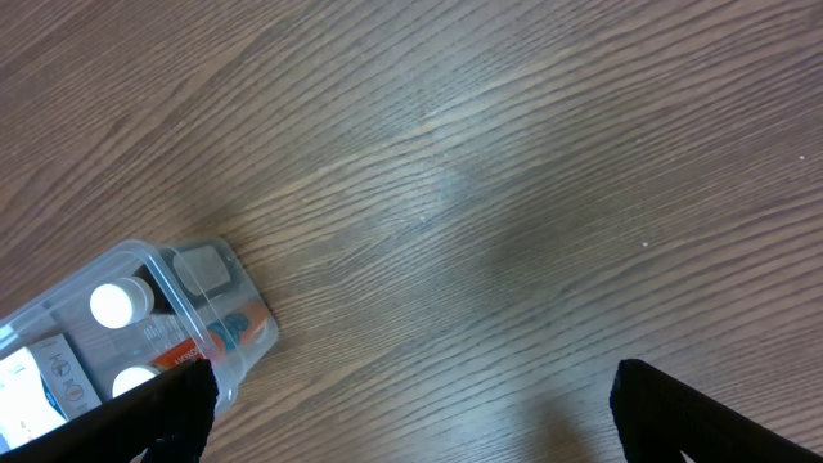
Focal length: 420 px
1. For alignment with the container at (x=196, y=270), is a left correction of the hand required?
1: No 2: Yes
2
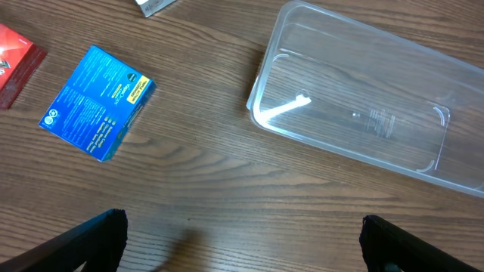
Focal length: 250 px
2. For alignment with the container at (x=360, y=94), is a left correction of the hand required?
1: Yes 2: No
2
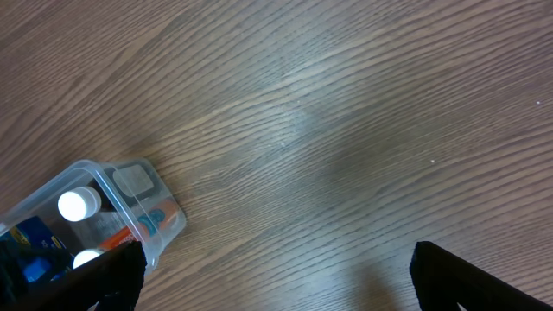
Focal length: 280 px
3. For alignment with the container at (x=149, y=215), is a left correction of the hand required?
1: Yes 2: No
1
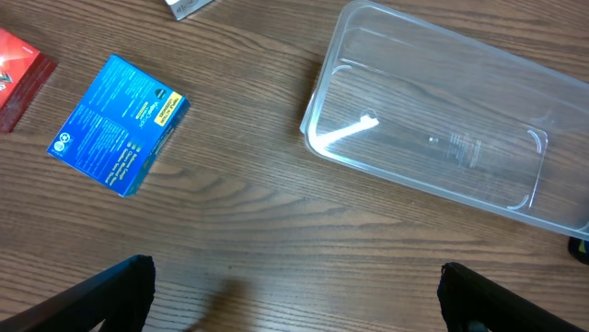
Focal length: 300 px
4. For alignment with the container at (x=444, y=115), is a left correction of the hand required?
1: No 2: Yes
1
